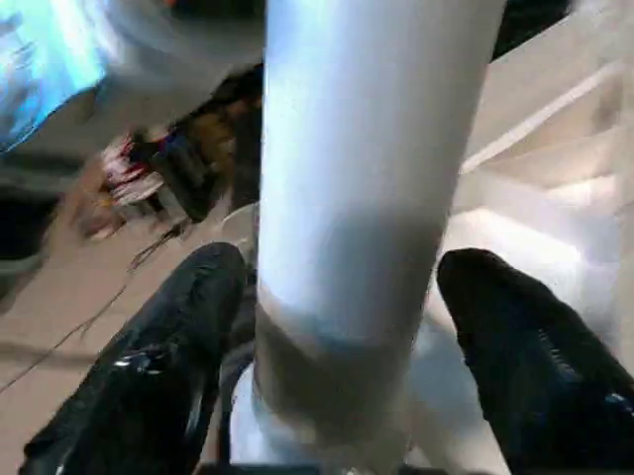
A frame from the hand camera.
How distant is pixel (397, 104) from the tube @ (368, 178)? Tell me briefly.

Around 0.5 inches.

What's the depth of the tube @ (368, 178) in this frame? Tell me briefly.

It's 2.7 inches away.

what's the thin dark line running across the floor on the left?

It looks like a thin cable or cord lying on the floor.

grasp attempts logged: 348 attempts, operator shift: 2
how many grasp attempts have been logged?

348 grasp attempts have been logged.

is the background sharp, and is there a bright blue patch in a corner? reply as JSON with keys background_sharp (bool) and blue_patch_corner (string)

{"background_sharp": false, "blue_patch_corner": "top left"}

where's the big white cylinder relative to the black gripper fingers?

The white cylinder is between the two black fingers.

